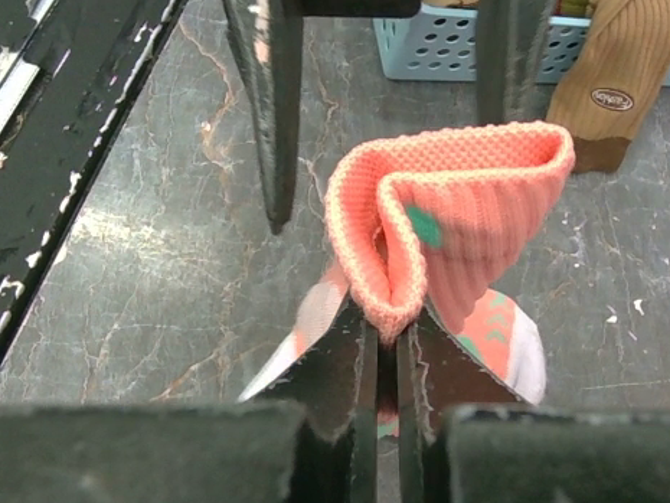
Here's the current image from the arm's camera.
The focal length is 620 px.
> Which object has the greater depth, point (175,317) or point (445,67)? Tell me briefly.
The farther one is point (445,67).
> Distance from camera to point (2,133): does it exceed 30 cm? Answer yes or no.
Yes.
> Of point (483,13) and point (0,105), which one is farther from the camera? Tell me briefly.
Point (0,105) is more distant.
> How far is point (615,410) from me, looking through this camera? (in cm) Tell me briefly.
Approximately 38.0 cm.
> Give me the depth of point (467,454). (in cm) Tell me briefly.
I'd say 3.3 cm.
